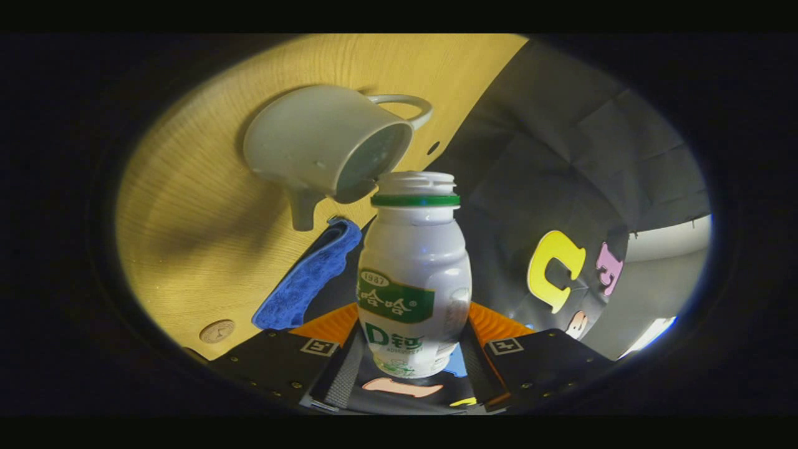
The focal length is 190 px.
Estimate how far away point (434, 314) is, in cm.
8.4
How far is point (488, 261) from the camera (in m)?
0.502
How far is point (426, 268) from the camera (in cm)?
7.8
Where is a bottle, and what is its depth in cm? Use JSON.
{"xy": [414, 265], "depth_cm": 7.8}
